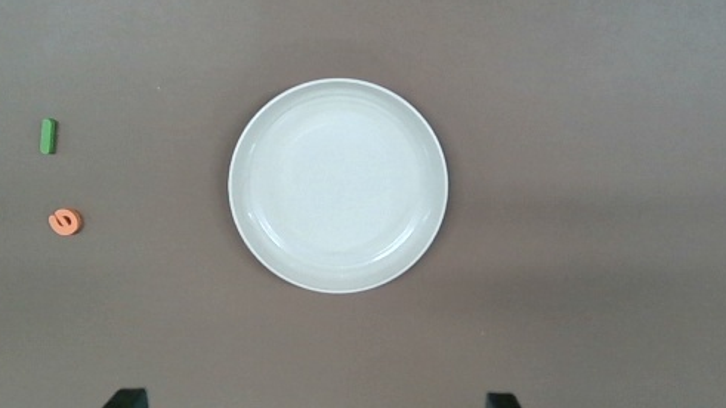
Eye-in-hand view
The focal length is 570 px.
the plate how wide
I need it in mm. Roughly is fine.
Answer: Somewhere near 198 mm.
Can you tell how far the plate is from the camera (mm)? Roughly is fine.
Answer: Somewhere near 536 mm.
